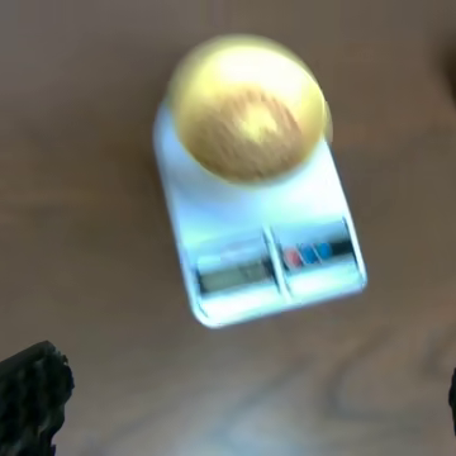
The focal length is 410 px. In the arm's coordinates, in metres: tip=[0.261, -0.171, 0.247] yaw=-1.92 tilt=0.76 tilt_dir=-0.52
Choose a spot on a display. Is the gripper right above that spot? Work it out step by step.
Display: pixel (248, 272)
Spot straight below the gripper: (210, 356)
Offset right in the picture ≈ 0.029 m
Offset up in the picture ≈ 0.068 m
Picture right, in the arm's axes = (cos(yaw), sin(yaw)) = (cos(-1.92), sin(-1.92)) = (-0.342, -0.940)
Picture up, in the arm's axes = (-sin(yaw), cos(yaw)) = (0.940, -0.342)
Move = offset right · picture right + offset up · picture up = 0.029 · (-0.342, -0.940) + 0.068 · (0.940, -0.342) = (0.054, -0.051) m
New position = tip + move = (0.261, -0.171) + (0.054, -0.051) = (0.315, -0.222) m
Distance to move = √(0.054² + (-0.051)²) = 0.074 m
Lined up (within 0.02 m)? 0.074 ≥ 0.02, so no
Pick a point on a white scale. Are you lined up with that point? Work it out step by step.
White scale: pixel (267, 246)
Spot straight below the gripper: (210, 356)
Offset right in the picture ≈ 0.044 m
Offset up in the picture ≈ 0.090 m
Picture right, in the arm's axes = (cos(yaw), sin(yaw)) = (cos(-1.92), sin(-1.92)) = (-0.342, -0.940)
Picture up, in the arm's axes = (-sin(yaw), cos(yaw)) = (0.940, -0.342)
Move = offset right · picture right + offset up · picture up = 0.044 · (-0.342, -0.940) + 0.090 · (0.940, -0.342) = (0.070, -0.072) m
New position = tip + move = (0.261, -0.171) + (0.070, -0.072) = (0.331, -0.243) m
Distance to move = √(0.070² + (-0.072)²) = 0.100 m
Lined up (within 0.02 m)? 0.100 ≥ 0.02, so no
